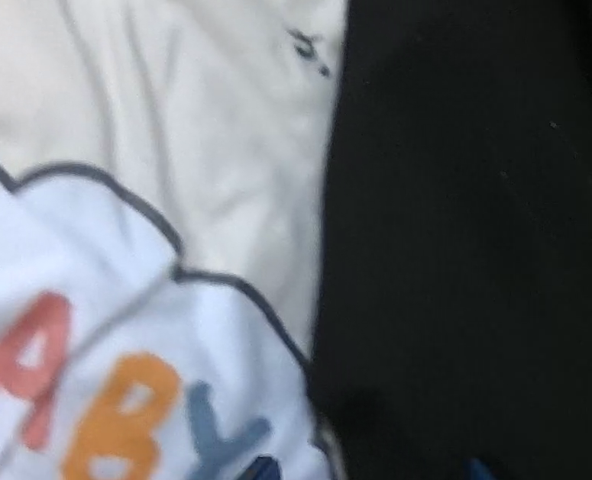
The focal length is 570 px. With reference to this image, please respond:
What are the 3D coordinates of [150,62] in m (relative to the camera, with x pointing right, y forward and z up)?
(-0.044, 0.157, 0.053)

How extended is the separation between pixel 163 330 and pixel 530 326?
0.385 ft

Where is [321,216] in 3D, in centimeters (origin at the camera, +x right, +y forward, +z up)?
(0.8, 16.8, 0.7)

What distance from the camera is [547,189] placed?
0.19 meters

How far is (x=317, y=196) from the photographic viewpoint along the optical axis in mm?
171

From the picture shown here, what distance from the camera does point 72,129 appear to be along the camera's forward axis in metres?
0.14

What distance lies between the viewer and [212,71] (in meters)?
0.17

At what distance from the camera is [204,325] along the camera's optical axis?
0.14 meters

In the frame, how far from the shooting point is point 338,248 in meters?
0.16

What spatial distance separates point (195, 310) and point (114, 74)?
0.07m

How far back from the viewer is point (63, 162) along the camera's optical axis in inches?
5.51

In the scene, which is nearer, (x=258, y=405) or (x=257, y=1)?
(x=258, y=405)

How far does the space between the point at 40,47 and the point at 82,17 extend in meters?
0.02

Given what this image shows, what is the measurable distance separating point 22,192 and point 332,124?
0.311 ft

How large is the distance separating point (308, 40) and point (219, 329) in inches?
4.09

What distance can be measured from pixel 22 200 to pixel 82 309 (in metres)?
0.03

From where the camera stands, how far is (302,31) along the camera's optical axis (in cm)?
18.4

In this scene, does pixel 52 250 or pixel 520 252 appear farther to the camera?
pixel 520 252

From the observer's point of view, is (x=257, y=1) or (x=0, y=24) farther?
(x=257, y=1)

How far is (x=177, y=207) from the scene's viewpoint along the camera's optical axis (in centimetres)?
15.2

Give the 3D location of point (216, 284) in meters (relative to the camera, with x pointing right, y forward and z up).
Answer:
(-0.021, 0.144, -0.011)
